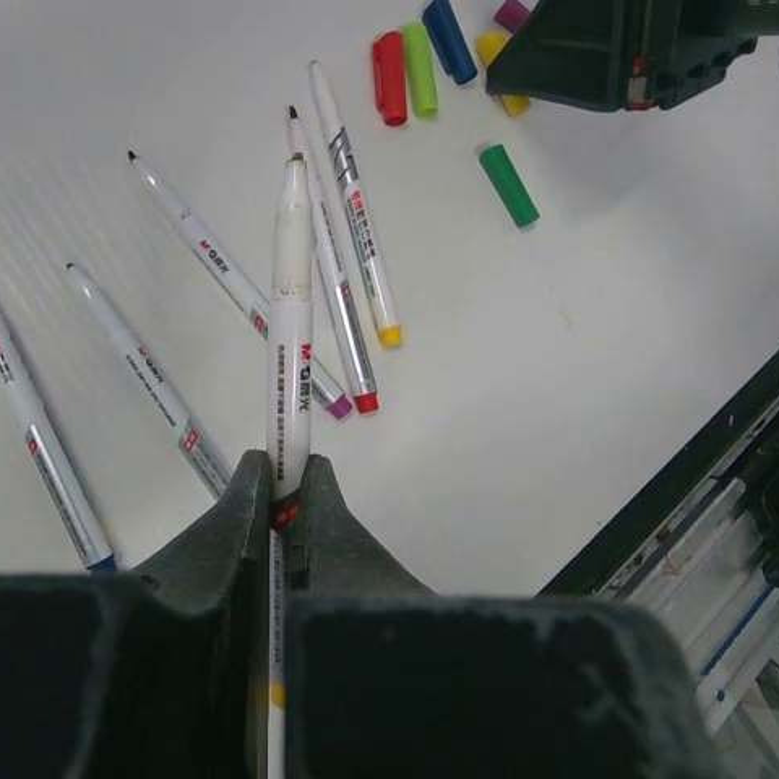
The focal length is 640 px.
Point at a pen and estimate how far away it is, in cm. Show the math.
Location: (374, 268)
Endpoints: (316, 60), (393, 345)
Span in the image = √((393 - 316)² + (345 - 60)²) = 295 px
True span ≈ 13.1 cm
Depth = focal length × true span / span in the image = 640 × 13.1 / 295 = 28.4 cm
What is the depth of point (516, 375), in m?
0.305
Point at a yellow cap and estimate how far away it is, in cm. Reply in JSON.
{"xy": [391, 340], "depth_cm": 27.4}
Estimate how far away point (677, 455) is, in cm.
34.3
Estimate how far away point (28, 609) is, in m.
0.035
